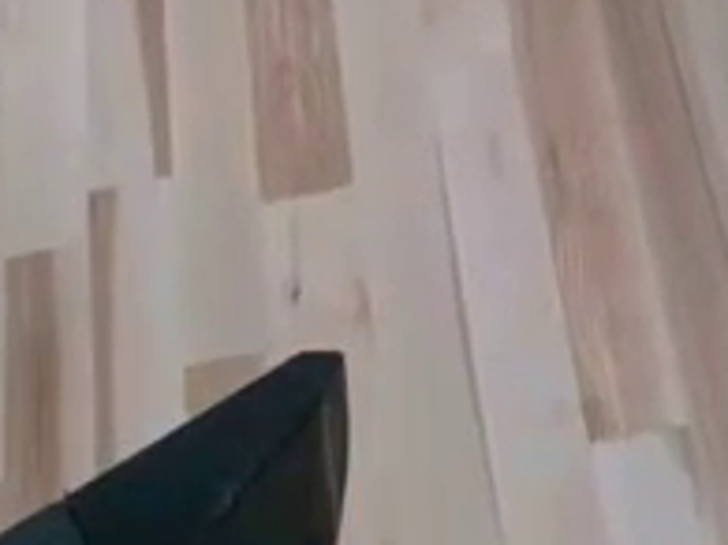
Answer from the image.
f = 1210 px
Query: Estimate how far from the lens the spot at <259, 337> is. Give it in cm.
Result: 58 cm
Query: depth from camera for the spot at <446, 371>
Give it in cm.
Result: 55 cm
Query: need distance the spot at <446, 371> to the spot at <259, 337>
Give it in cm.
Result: 9 cm
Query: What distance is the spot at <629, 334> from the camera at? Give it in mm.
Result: 533 mm
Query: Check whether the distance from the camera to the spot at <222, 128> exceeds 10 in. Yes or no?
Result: Yes
